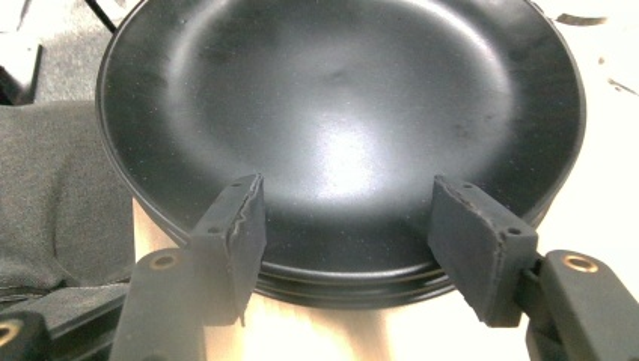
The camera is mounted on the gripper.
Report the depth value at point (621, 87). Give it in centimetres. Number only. 18.9
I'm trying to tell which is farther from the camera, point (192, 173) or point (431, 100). point (431, 100)
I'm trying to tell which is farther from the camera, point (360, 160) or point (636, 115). point (636, 115)
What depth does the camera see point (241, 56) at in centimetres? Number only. 18.5
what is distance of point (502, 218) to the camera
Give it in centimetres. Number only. 7.4
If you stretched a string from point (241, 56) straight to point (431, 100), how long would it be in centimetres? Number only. 10.8
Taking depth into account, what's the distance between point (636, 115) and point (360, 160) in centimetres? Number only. 17.1
